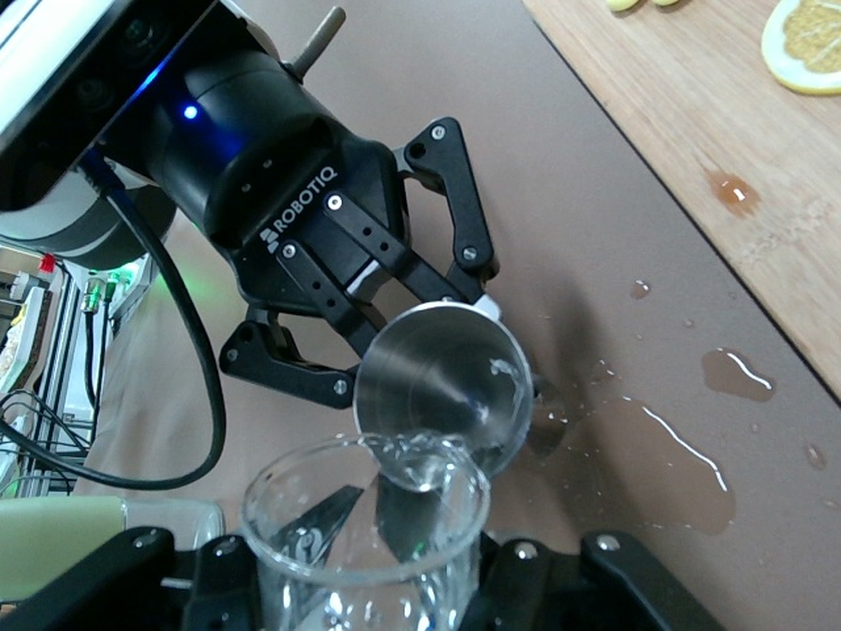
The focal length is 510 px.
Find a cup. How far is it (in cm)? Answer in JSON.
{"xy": [363, 525], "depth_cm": 12.4}
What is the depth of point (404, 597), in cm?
9.3
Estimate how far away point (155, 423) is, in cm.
64.4
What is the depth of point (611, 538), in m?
0.108
